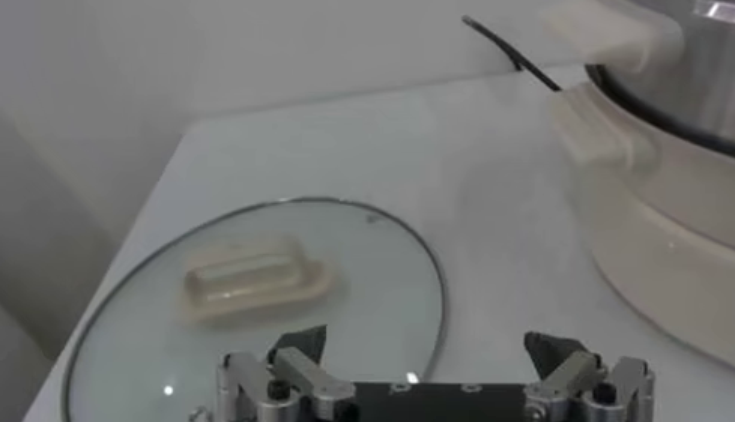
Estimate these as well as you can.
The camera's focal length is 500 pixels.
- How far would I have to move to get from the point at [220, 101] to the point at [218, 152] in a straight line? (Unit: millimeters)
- 99 millimeters
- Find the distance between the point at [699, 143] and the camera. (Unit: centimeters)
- 23.7 centimeters
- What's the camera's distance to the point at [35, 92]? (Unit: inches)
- 26.1 inches
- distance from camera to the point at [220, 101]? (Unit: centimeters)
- 68.0 centimeters
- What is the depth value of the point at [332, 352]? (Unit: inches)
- 14.1 inches
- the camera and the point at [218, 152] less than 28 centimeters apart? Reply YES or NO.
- NO
